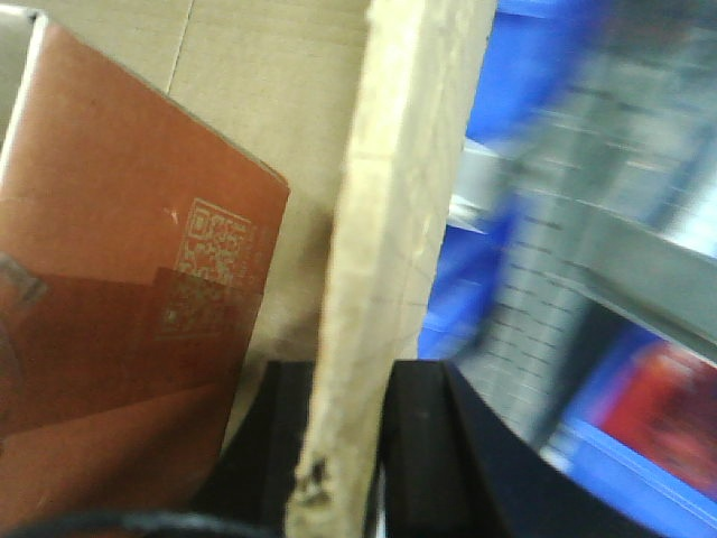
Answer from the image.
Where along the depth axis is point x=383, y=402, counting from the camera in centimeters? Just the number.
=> 10.0
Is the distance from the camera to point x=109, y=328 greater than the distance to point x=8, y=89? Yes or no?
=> Yes
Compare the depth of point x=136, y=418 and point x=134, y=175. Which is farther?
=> point x=136, y=418
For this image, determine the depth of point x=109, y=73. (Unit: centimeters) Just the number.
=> 14.7
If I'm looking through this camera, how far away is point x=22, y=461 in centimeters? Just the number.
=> 14.6
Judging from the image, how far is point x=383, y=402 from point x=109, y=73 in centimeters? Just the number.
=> 11.2
